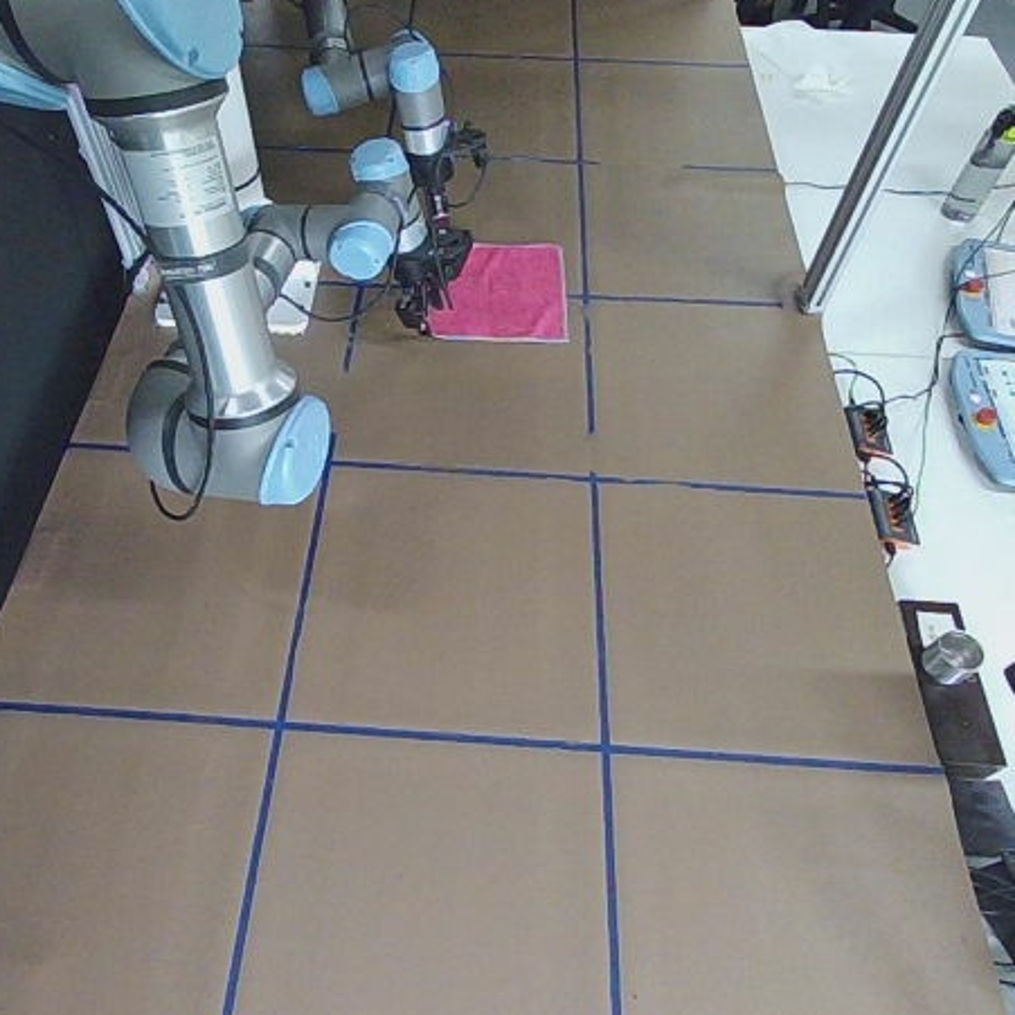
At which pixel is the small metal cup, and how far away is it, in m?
(950, 658), 1.077 m
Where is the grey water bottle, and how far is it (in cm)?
(1000, 140), 162.6 cm
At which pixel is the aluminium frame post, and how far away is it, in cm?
(962, 1), 101.3 cm
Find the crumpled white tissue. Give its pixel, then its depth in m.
(820, 79), 2.038 m
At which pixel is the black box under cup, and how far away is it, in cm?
(964, 732), 105.2 cm
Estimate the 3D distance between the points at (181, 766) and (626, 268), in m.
1.112
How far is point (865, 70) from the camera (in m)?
2.084
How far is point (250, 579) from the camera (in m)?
1.139
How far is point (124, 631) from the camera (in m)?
1.093
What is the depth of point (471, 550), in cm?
116.6
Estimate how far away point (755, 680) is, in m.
1.056
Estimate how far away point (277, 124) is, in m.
1.770
